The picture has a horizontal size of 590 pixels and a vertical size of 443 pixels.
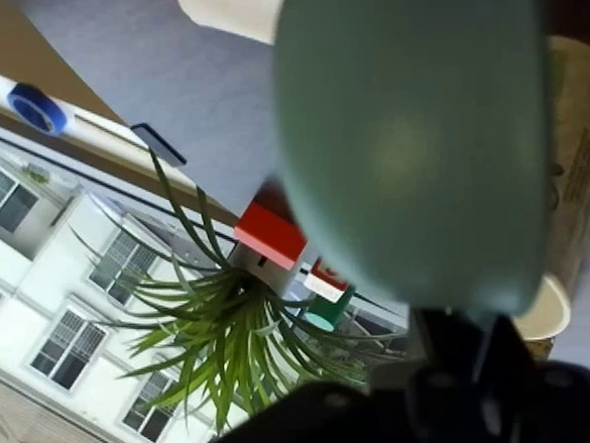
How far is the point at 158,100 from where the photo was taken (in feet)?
1.90

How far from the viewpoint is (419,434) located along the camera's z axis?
104mm

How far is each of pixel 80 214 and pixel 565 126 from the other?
238.0cm

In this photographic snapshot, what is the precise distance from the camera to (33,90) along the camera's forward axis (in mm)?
1219

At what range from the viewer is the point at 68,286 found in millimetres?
2514

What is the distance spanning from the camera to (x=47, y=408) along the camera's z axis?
2.40 m

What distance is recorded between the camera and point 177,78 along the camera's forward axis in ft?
1.75

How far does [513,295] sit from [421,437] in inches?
1.65

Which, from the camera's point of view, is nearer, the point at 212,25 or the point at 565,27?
the point at 565,27

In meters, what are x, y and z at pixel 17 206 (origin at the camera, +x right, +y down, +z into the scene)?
(-0.905, -0.046, 2.460)

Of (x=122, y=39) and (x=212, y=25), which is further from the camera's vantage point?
(x=122, y=39)

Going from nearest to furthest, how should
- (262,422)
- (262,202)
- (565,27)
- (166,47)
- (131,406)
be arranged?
(262,422), (565,27), (166,47), (262,202), (131,406)

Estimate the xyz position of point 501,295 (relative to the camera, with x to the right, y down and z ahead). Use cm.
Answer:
(3.8, 1.3, 13.3)

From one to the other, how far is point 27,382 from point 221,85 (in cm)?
214.1

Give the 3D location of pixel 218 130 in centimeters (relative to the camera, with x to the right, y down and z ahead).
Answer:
(-5.8, -6.9, 57.1)

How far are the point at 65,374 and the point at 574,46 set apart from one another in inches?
94.56

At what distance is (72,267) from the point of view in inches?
99.20

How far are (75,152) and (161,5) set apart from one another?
92.5cm

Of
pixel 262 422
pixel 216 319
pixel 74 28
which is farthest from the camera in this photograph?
pixel 216 319

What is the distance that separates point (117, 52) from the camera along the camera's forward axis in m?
0.55

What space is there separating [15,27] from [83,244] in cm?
132.2

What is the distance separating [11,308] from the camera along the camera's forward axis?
2.42 metres

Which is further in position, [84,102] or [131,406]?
[131,406]
